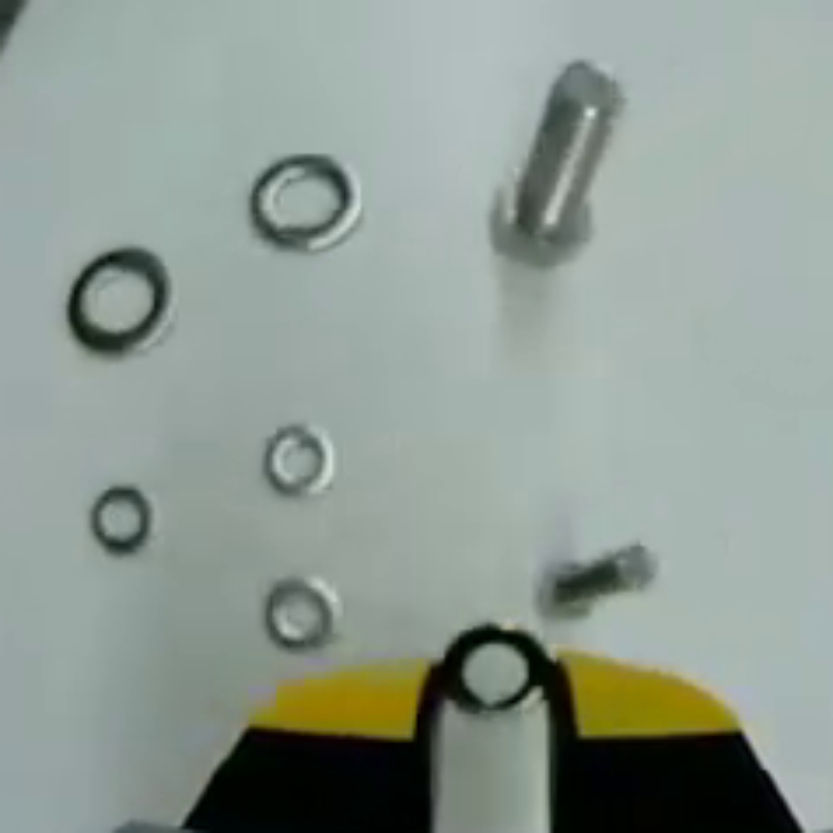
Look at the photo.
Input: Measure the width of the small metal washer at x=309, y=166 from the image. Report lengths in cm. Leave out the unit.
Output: 3.7
